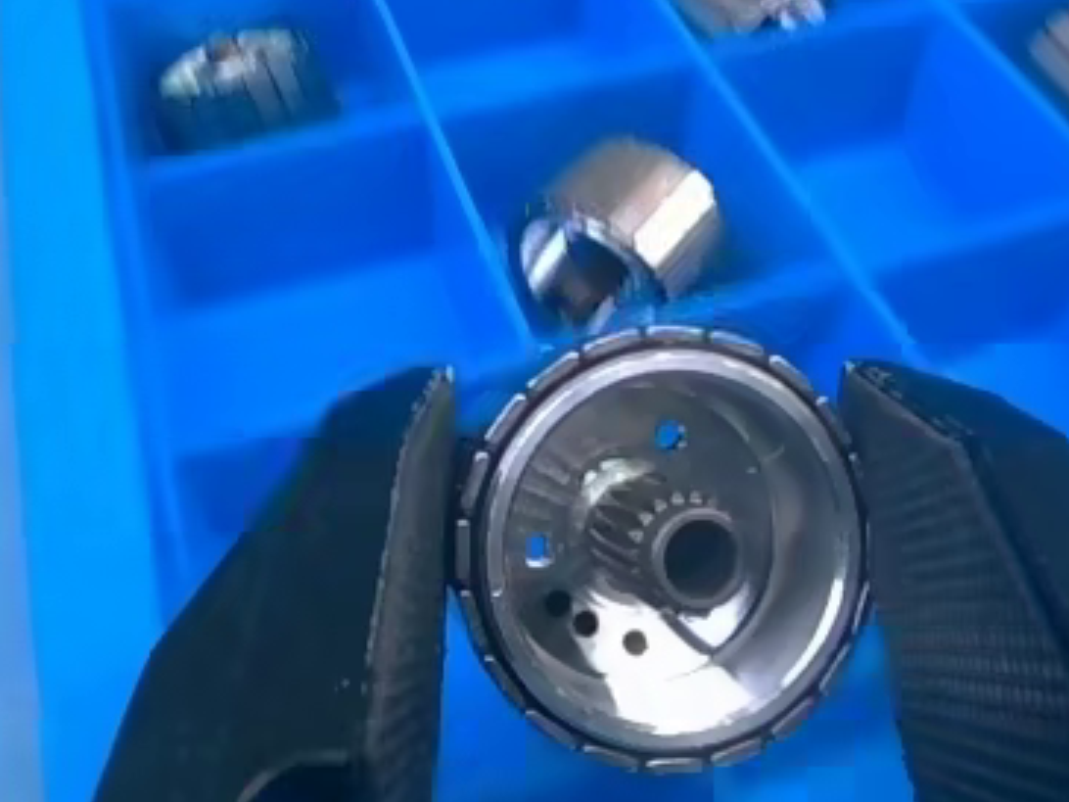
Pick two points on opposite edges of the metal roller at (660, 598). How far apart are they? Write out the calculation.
Physical size ~ 3.9 cm
Endpoints: (660, 330), (660, 771)
Apparent size = 771 - 330 = 441 px
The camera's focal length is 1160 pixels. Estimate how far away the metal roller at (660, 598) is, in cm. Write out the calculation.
Depth = focal length * physical size / apparent size = 1160 * 3.9 / 441 = 10.3 cm
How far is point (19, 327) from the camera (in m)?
0.154
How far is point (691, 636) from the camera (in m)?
0.106
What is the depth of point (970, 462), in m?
0.080
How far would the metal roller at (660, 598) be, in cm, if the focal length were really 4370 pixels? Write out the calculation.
Depth = focal length * physical size / apparent size = 4370 * 3.9 / 441 = 38.6 cm
